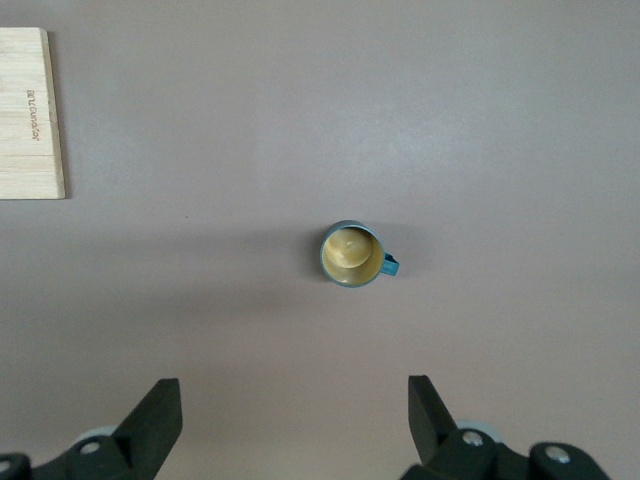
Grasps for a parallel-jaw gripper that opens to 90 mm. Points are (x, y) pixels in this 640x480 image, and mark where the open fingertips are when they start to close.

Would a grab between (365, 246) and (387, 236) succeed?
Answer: Yes

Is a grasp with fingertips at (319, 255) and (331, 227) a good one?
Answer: No

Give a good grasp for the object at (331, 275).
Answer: [[366, 248], [387, 240]]

